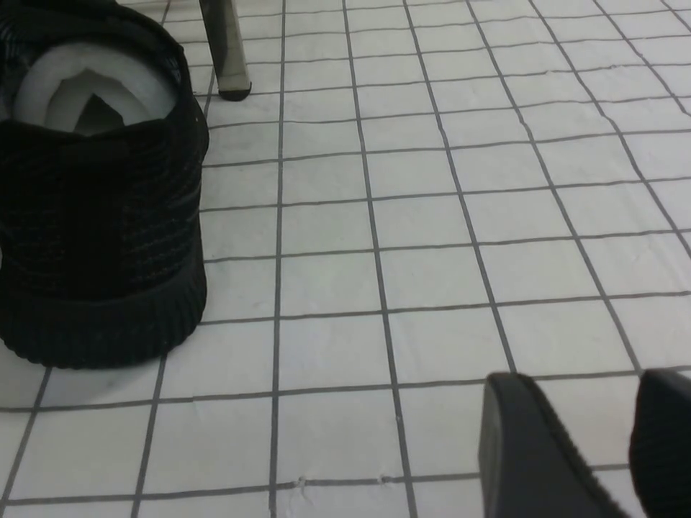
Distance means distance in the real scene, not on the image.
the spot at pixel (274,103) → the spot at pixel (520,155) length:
178 mm
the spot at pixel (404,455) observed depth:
256 mm
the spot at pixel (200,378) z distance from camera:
292 mm
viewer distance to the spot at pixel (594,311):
310 mm
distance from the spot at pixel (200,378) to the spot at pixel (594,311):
185 mm
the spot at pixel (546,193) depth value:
376 mm
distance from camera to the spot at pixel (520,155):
405 mm
